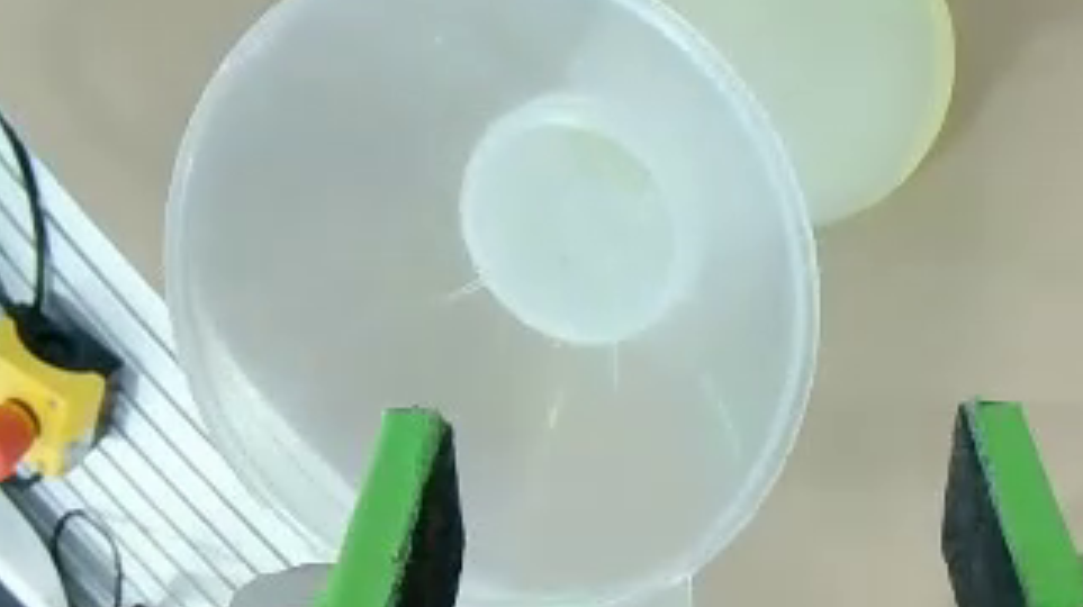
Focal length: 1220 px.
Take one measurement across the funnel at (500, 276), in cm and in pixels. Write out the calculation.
True size ≈ 9.8 cm
Opposite edges: (214, 80), (779, 468)
Size in pixels = √((779 − 214)² + (468 − 80)²) = 685 px
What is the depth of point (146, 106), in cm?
45.6
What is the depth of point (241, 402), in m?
0.179
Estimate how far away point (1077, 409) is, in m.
0.366
